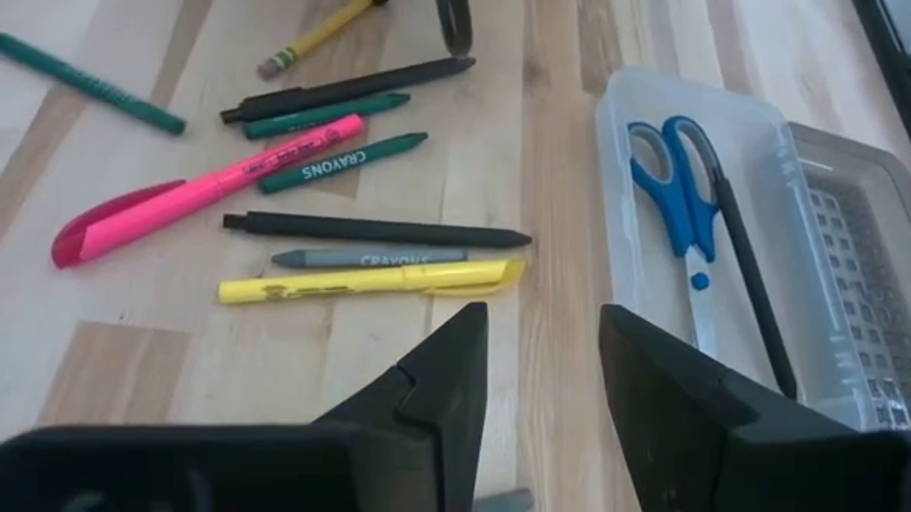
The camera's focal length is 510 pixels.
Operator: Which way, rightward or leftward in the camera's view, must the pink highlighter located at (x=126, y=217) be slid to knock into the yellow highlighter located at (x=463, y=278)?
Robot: rightward
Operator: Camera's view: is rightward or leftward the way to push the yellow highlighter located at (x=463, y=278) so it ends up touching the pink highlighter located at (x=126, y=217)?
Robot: leftward
